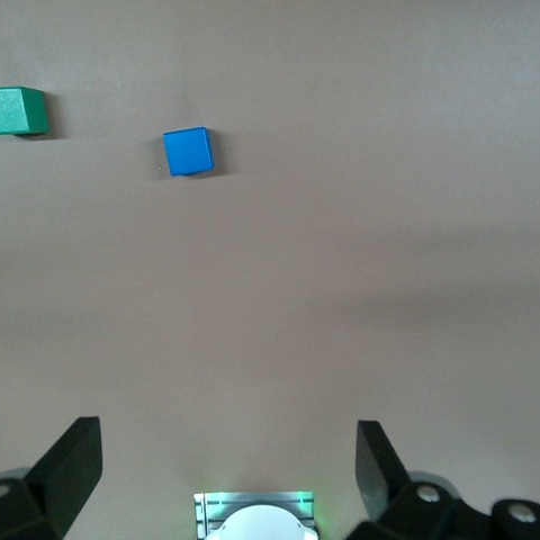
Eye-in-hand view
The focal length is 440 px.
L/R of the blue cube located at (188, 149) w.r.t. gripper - left
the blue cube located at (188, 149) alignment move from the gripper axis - 7.2 centimeters left, 16.2 centimeters up
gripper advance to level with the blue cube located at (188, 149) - 36.4 centimeters
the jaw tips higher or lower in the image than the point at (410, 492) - higher
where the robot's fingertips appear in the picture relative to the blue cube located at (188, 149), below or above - below
